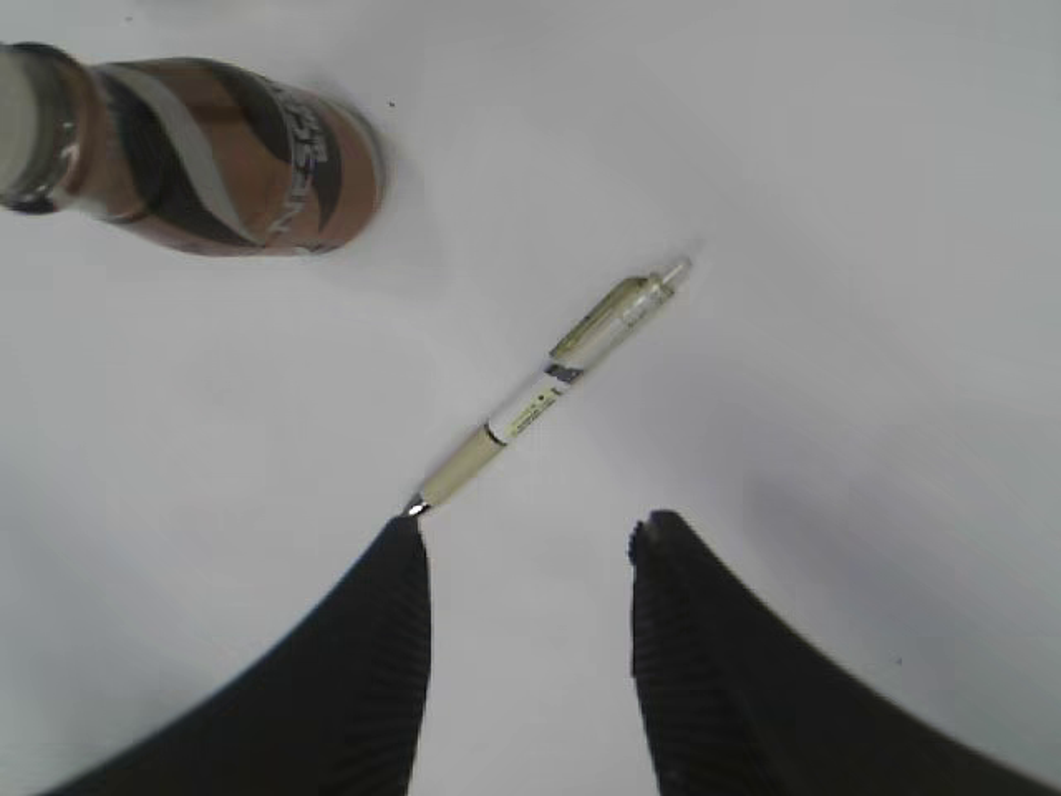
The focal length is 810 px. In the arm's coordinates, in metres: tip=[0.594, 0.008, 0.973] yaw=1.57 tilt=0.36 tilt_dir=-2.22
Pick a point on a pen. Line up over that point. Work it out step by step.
Pen: at (635, 299)
Where the gripper would land: (661, 335)
Gap right in the picture ≈ -0.009 m
Gap up in the picture ≈ 0.013 m
Picture right, in the arm's axes = (cos(yaw), sin(yaw)) = (cos(1.57), sin(1.57)) = (0.001, 1.000)
Picture up, in the arm's axes = (-sin(yaw), cos(yaw)) = (-1.000, 0.001)
Move = gap right · picture right + gap up · picture up = -0.009 · (0.001, 1.000) + 0.013 · (-1.000, 0.001) = (-0.013, -0.009) m
Target = tip + move = (0.594, 0.008) + (-0.013, -0.009) = (0.581, -0.001) m
Distance to move = √((-0.013)² + (-0.009)²) = 0.016 m
Already lined up (within 0.02 m)? 0.016 < 0.02, so yes
